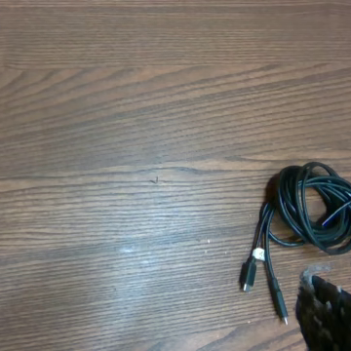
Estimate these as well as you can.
Compared with the fingertips, the coil at <318, 206> sits off to the side by 7.2 inches to the right.
Measured along the approach axis, the fingertips are short of the coil at <318, 206> by 8.6 inches.
